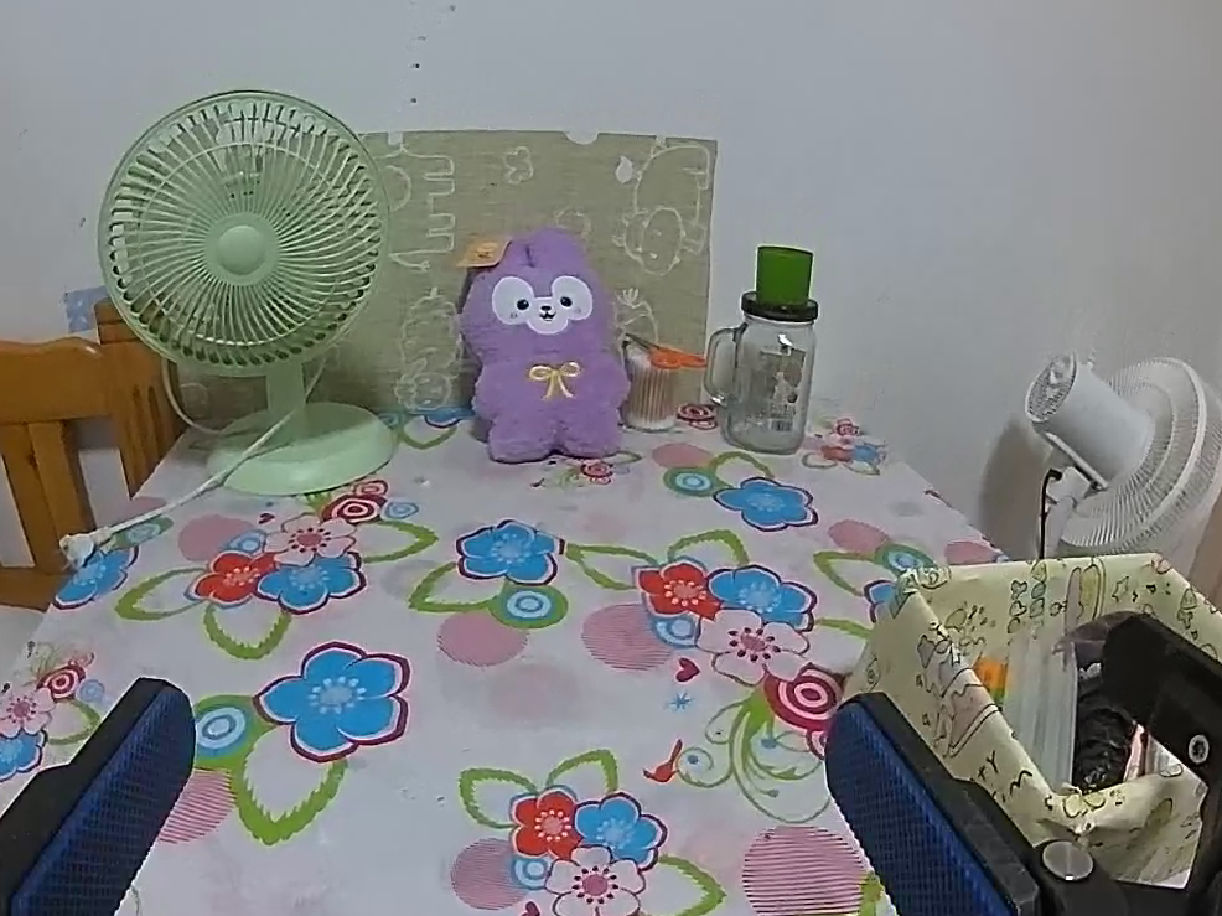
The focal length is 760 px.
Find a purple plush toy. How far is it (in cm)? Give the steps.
Position in the image: (534, 315)
Endpoints: (478, 357), (614, 337)
Apparent span = √((614 − 478)² + (357 − 337)²) = 137 px
True span ≈ 12.6 cm
Distance from the camera = focal length × true span / apparent span = 760 × 12.6 / 137 = 69.9 cm
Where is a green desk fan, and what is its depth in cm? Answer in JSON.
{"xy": [246, 208], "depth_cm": 48.8}
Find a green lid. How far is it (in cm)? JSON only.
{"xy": [782, 264], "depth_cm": 63.2}
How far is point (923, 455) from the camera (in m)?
0.88
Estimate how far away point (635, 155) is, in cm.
71.2
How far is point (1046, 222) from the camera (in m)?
0.76
